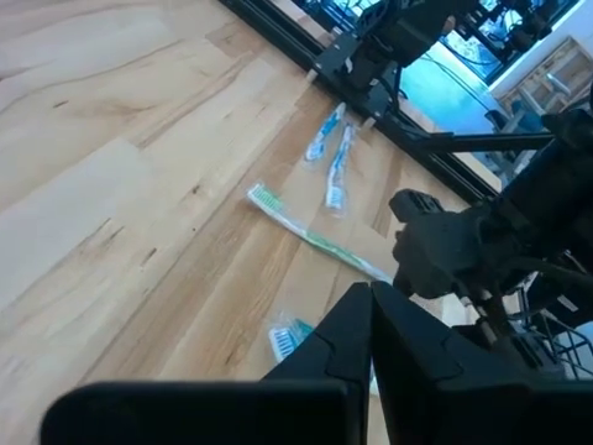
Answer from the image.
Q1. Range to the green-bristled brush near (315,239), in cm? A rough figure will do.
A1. Close to 38 centimeters.

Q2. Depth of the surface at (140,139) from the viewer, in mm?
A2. Somewhere near 349 millimeters.

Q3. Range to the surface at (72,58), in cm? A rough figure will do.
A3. The surface at (72,58) sits about 36 centimeters away.

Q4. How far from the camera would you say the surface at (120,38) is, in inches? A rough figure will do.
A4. Roughly 16 inches.

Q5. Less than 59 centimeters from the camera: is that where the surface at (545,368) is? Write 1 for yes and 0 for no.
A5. 1

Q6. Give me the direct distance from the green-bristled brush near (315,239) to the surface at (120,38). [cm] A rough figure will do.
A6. Around 28 centimeters, point to point.

